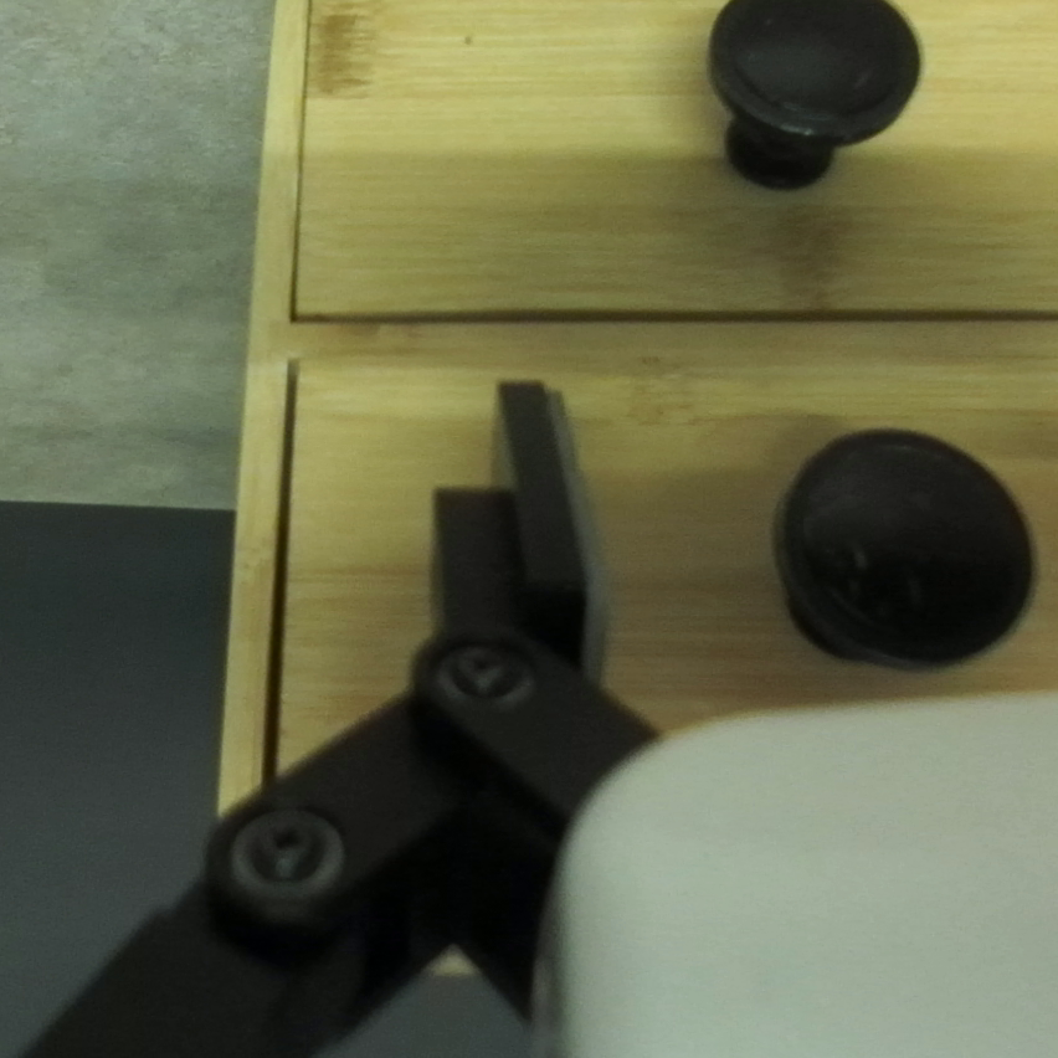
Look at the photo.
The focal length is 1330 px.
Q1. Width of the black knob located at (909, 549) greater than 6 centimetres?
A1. No.

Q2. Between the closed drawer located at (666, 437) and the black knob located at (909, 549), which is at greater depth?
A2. The closed drawer.

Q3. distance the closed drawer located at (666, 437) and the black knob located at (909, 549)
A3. About 4.1 centimetres.

